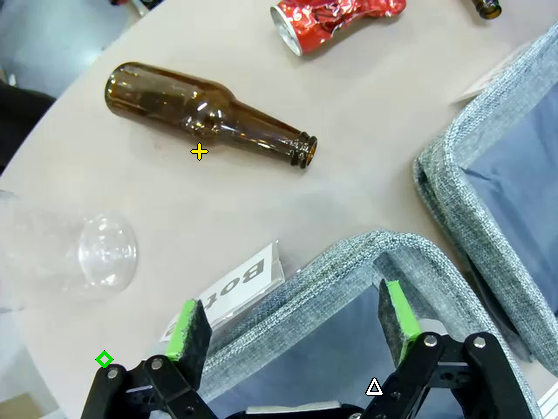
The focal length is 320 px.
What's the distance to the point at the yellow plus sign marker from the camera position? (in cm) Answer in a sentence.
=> Looking through the camera, the point at the yellow plus sign marker is about 27.3 centimetres away.
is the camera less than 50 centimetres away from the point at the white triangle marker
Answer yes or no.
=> yes
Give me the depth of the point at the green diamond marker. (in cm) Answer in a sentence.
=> The distance from the camera to the point at the green diamond marker is 27.0 centimetres.
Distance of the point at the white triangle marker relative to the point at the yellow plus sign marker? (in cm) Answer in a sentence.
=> The point at the yellow plus sign marker and the point at the white triangle marker sit about 25.3 centimetres from each other.
